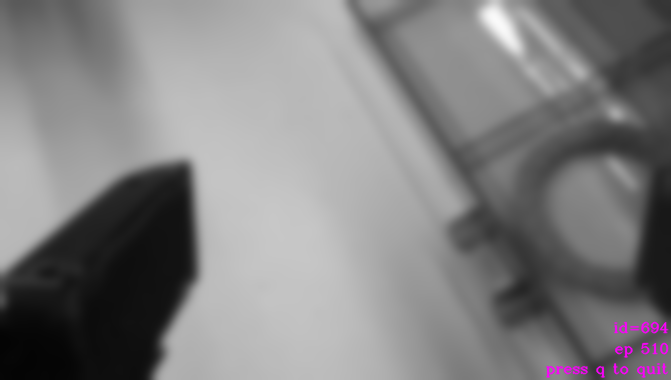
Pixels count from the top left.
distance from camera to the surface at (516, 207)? About 0.170 metres.
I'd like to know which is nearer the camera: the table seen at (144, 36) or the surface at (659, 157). The surface at (659, 157).
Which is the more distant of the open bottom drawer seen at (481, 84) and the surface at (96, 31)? The surface at (96, 31).
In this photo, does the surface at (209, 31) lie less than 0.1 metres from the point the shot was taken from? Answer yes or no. No.
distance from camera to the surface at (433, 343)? About 0.170 metres.
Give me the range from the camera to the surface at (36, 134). About 0.245 metres.
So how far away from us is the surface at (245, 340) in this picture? About 0.186 metres.
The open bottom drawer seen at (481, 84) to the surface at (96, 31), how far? About 0.184 metres.
